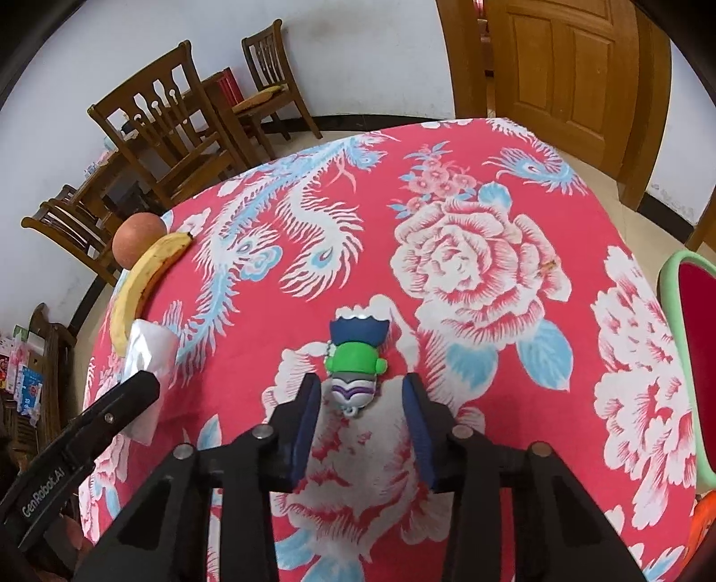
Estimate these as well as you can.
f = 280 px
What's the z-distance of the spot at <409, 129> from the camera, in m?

I'd estimate 0.27 m.

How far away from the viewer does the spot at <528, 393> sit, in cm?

11 cm.

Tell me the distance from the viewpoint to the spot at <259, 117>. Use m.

I'd say 1.16 m.

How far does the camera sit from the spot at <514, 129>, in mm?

The depth is 230 mm.

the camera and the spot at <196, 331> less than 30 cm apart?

yep

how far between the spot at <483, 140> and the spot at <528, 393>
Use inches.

Around 10 in.

